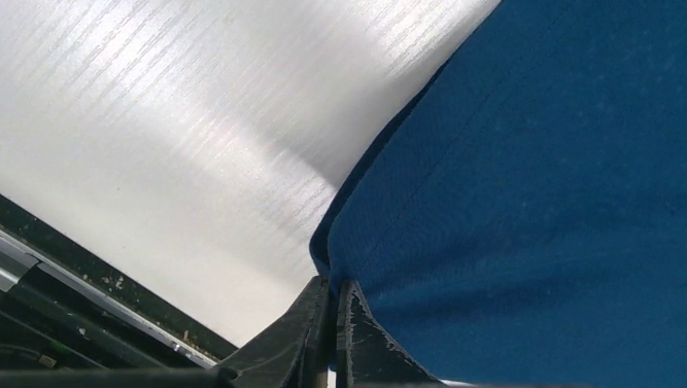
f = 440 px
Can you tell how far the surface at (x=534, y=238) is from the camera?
Approximately 191 mm.
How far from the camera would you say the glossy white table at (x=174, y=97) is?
Approximately 168 mm.
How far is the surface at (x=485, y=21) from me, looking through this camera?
Approximately 160 mm.
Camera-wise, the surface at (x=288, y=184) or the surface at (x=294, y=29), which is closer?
The surface at (x=294, y=29).
